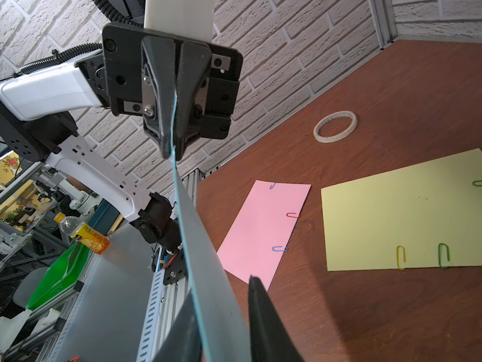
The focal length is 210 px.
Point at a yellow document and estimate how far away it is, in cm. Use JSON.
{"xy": [417, 206], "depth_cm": 28.5}
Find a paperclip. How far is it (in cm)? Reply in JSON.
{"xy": [398, 247], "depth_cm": 26.8}
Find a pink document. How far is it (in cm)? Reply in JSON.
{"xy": [262, 226], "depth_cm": 42.9}
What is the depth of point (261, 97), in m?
0.703
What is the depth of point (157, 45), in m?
0.145
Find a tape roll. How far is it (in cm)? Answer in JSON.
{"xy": [325, 139], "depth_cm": 47.4}
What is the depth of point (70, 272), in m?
0.952
